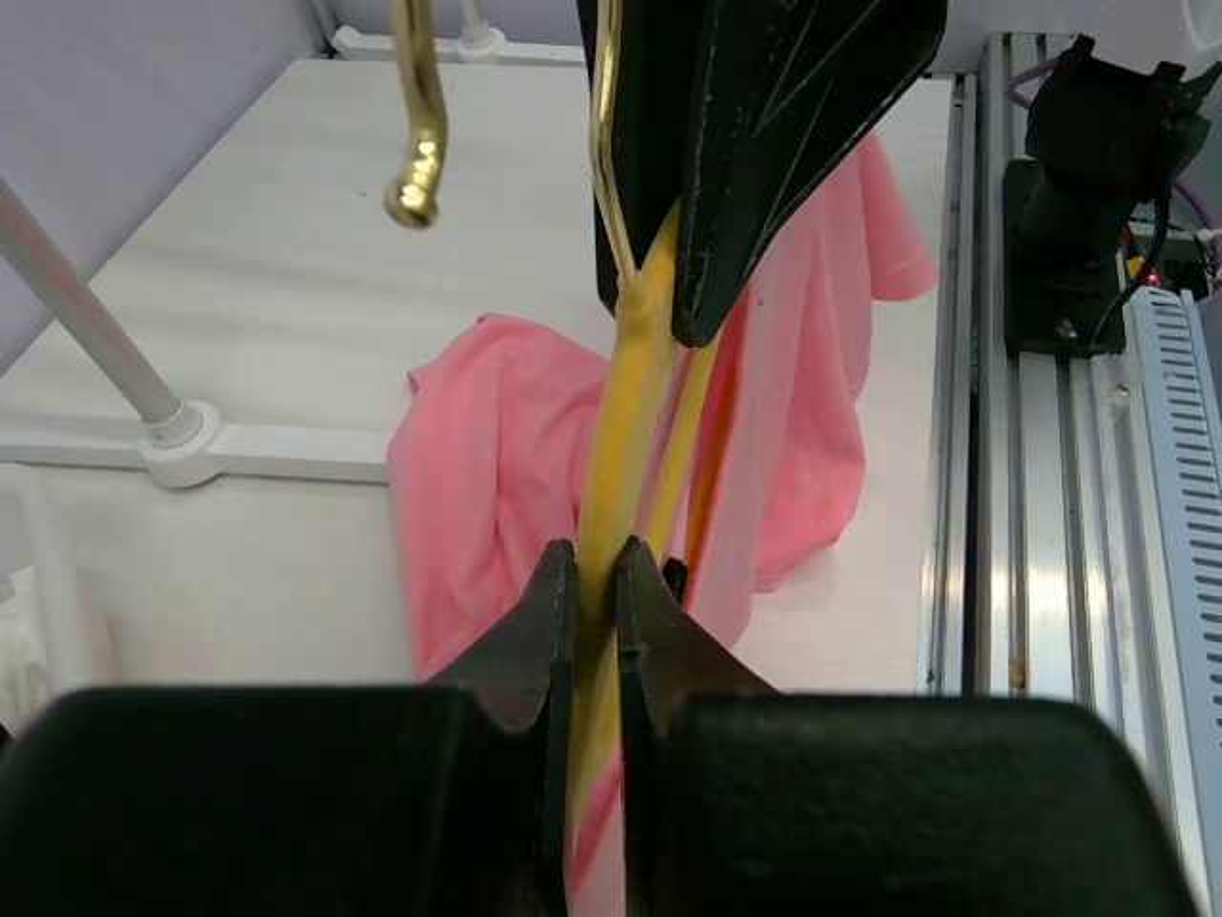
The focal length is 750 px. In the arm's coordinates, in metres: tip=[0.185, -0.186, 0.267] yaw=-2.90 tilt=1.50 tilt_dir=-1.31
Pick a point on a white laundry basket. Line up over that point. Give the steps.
White laundry basket: pixel (52, 648)
Spot straight below the gripper: (604, 562)
Offset right in the picture ~ -0.270 m
Offset up in the picture ~ 0.053 m, ignoring height (the point only appears below the landing spot because of the viewpoint)
Picture right, in the arm's axes = (cos(yaw), sin(yaw)) = (cos(-2.90), sin(-2.90)) = (-0.971, -0.239)
Picture up, in the arm's axes = (-sin(yaw), cos(yaw)) = (0.239, -0.971)
Move = offset right * picture right + offset up * picture up = -0.270 * (-0.971, -0.239) + 0.053 * (0.239, -0.971) = (0.275, 0.013) m
Target = tip + move = (0.185, -0.186) + (0.275, 0.013) = (0.460, -0.173) m
Length of the move = sqrt(0.275**2 + 0.013**2) = 0.275 m
Lined up before the move (within 0.02 m)? 0.275 >= 0.02, so no
